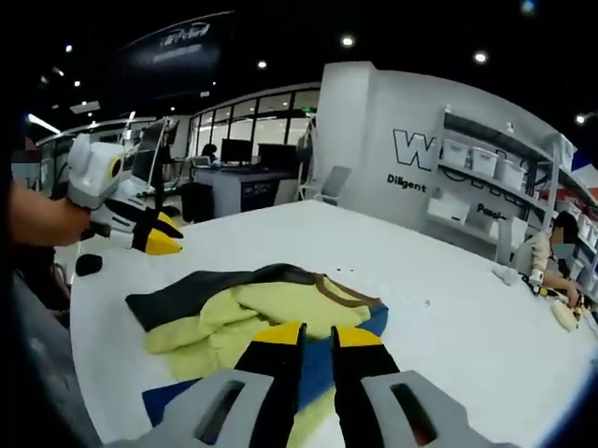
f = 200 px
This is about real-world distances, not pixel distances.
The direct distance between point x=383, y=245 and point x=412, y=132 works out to 86.1 in.
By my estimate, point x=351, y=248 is 23.2 in from the camera.
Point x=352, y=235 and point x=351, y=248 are 4.5 in apart.
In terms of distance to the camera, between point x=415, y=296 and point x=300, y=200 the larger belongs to point x=300, y=200.
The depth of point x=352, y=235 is 27.4 in.
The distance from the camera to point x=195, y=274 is 13.7 in.
